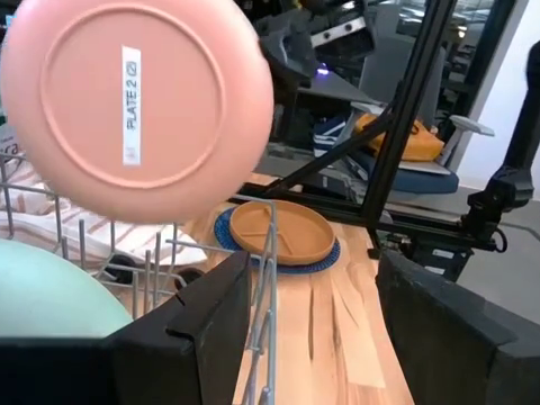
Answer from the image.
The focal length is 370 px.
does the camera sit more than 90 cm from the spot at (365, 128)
No
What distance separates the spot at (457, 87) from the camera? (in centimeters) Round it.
344
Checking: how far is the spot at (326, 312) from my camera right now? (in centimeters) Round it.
51
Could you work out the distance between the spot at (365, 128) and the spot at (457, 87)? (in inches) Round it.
131
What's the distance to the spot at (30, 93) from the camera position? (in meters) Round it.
0.24
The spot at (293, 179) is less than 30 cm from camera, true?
No
